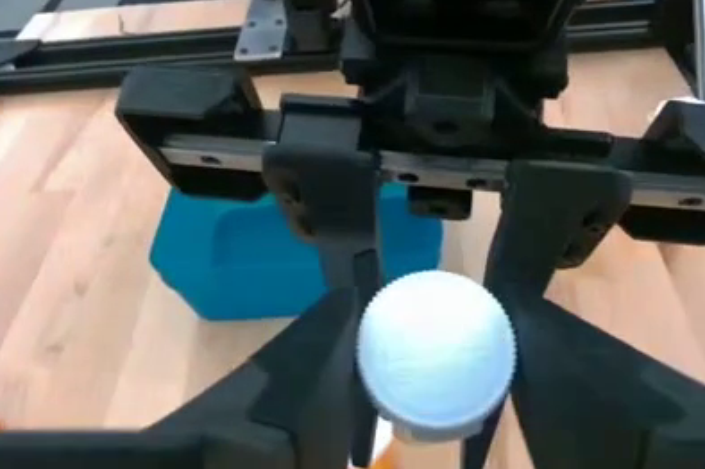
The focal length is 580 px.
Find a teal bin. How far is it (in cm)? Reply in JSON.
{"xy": [229, 246], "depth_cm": 44.4}
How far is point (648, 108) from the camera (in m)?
0.521
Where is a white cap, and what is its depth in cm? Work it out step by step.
Pixel: (437, 335)
Edge pixels: (436, 271), (436, 441)
Apparent size = 441 - 271 = 170 px
True size: about 2.7 cm
Depth = focal length * true size / apparent size = 580 * 2.7 / 170 = 9.2 cm
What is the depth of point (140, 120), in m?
0.157
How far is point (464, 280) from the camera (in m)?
0.098
